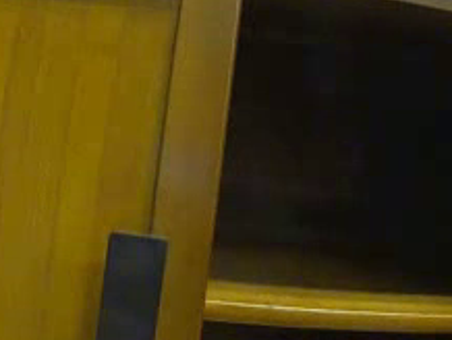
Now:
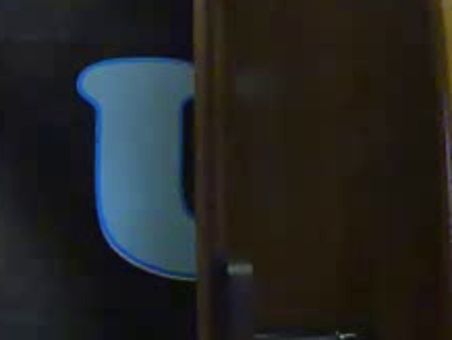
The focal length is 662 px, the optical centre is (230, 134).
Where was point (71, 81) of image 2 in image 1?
out of view
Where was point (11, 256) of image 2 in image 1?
out of view
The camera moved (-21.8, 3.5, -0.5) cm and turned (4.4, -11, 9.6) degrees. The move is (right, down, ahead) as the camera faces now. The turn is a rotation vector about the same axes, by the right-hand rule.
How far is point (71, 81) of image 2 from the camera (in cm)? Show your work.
Match in image 1: out of view, so can't triangulate
Estimated depth ≈ 89.8 cm
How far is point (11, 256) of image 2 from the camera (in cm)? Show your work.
Match in image 1: out of view, so can't triangulate
Estimated depth ≈ 86.1 cm
